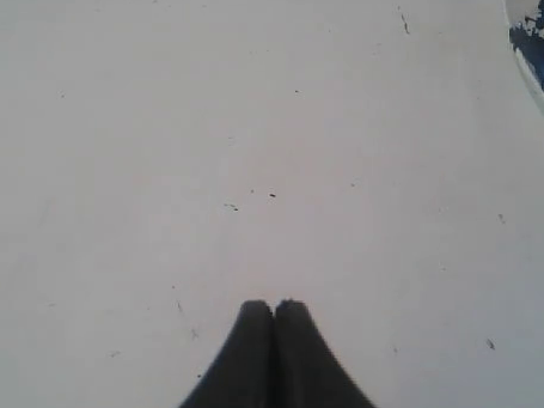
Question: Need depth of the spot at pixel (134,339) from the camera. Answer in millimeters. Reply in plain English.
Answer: The distance from the camera to the spot at pixel (134,339) is 256 millimeters.

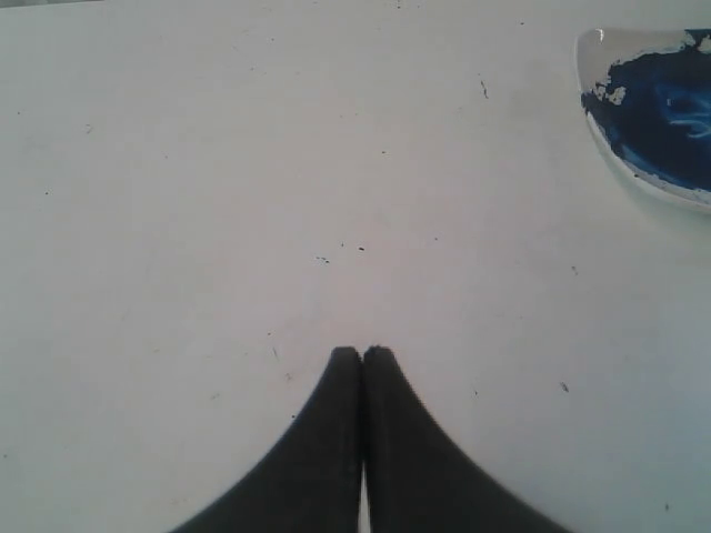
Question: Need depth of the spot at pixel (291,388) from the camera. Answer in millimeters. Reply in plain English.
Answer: The distance from the camera to the spot at pixel (291,388) is 252 millimeters.

